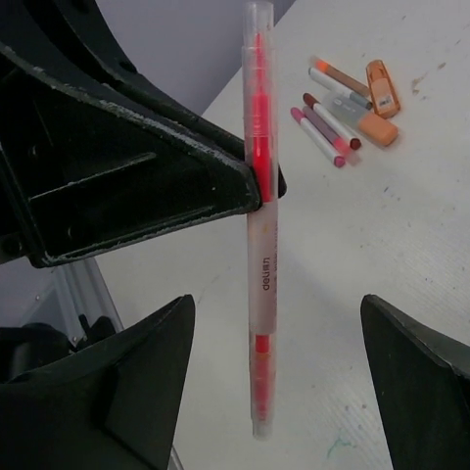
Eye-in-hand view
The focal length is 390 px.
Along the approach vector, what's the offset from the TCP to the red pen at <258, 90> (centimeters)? 1.5
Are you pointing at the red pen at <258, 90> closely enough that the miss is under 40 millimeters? No.
